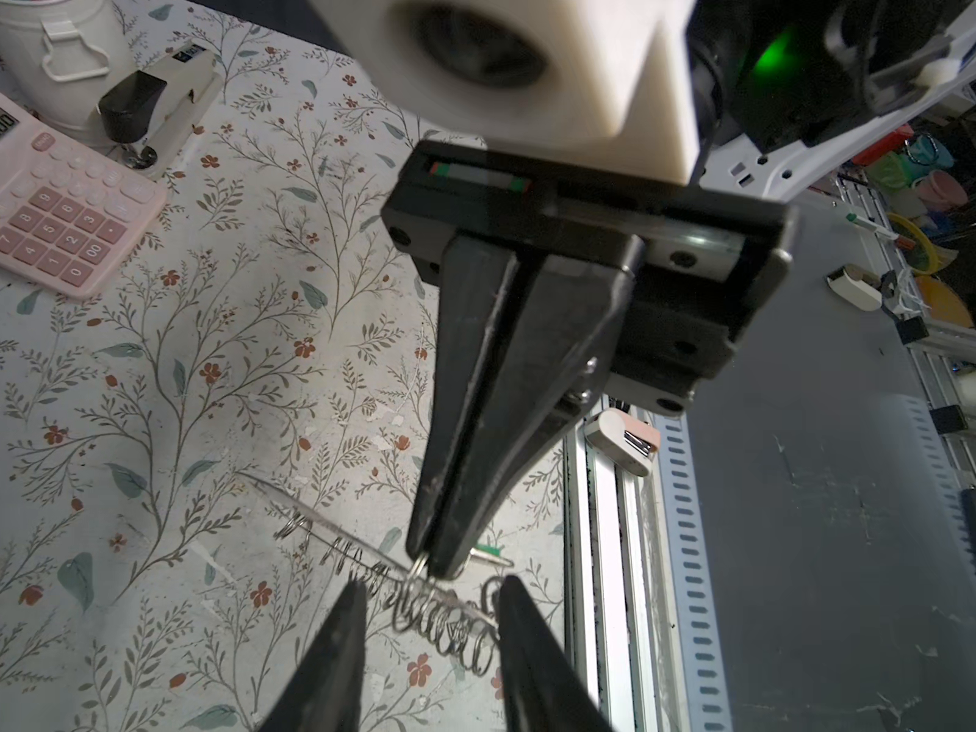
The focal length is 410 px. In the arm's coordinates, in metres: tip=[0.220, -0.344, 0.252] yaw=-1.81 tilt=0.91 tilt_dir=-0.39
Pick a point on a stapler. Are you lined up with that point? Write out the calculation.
Stapler: at (160, 100)
Going straight down, the gripper lands at: (365, 579)
Error right in the image ~ -0.203 m
Error up in the image ~ 0.357 m
Image right, in the arm's axes = (cos(yaw), sin(yaw)) = (cos(-1.81), sin(-1.81)) = (-0.237, -0.972)
Image up, in the arm's axes = (-sin(yaw), cos(yaw)) = (0.972, -0.237)
Move = error right * image right + error up * image up = -0.203 * (-0.237, -0.972) + 0.357 * (0.972, -0.237) = (0.395, 0.113) m
Goal = tip + move = (0.220, -0.344) + (0.395, 0.113) = (0.615, -0.231) m
Distance to move = sqrt(0.395**2 + 0.113**2) = 0.411 m
Lined up (within 0.02 m)? 0.411 >= 0.02, so no
